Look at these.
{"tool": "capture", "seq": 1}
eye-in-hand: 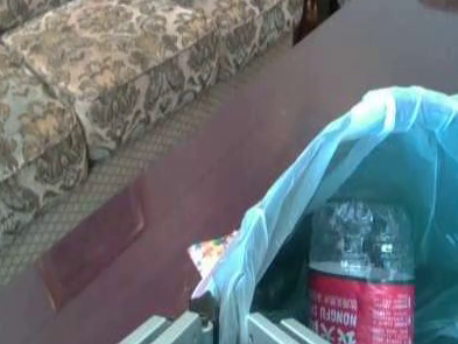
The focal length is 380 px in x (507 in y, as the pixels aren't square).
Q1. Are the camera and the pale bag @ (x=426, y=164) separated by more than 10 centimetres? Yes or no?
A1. yes

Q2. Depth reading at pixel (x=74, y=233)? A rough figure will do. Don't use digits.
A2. sixty-six centimetres

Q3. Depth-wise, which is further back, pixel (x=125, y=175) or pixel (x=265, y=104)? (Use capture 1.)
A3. pixel (x=125, y=175)

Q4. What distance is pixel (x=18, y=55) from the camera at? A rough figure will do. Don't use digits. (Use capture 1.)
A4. one hundred twenty centimetres

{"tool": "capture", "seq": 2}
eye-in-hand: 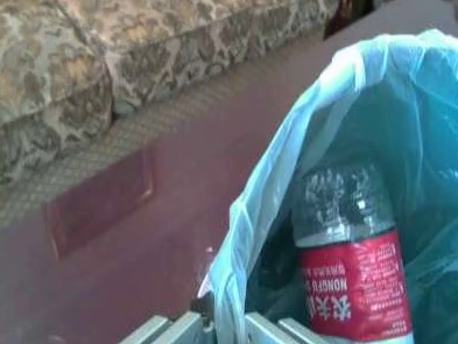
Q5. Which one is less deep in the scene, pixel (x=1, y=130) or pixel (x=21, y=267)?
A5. pixel (x=21, y=267)

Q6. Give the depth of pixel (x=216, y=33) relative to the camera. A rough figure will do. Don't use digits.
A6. one hundred twenty-two centimetres

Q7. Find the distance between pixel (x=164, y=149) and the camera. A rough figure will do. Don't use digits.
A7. seventy-four centimetres

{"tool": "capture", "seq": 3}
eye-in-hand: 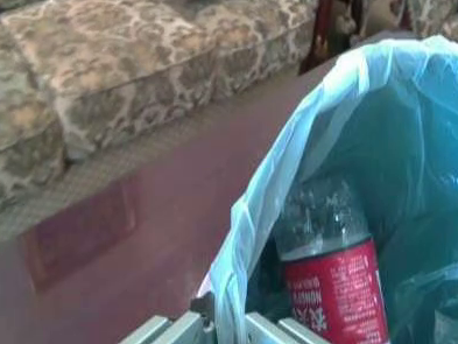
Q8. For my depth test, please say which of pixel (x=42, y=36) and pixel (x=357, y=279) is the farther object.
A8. pixel (x=42, y=36)

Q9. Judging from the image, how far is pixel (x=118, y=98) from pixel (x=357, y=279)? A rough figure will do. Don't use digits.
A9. ninety-four centimetres

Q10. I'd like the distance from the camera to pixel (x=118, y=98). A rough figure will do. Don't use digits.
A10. one hundred seven centimetres

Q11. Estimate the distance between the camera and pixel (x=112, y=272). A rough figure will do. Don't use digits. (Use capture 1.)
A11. sixty-one centimetres

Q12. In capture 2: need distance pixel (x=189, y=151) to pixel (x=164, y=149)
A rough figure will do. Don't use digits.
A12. five centimetres

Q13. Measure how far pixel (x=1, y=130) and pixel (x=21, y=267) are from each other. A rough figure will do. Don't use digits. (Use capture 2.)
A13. forty-four centimetres

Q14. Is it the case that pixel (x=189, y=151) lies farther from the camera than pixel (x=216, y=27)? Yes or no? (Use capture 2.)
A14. no

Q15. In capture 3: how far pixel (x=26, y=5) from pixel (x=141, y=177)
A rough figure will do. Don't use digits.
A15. ninety-four centimetres

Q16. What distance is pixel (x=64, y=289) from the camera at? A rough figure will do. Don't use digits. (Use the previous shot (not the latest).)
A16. fifty-three centimetres

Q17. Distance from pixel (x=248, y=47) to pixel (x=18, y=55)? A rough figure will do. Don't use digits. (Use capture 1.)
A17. eighty-one centimetres

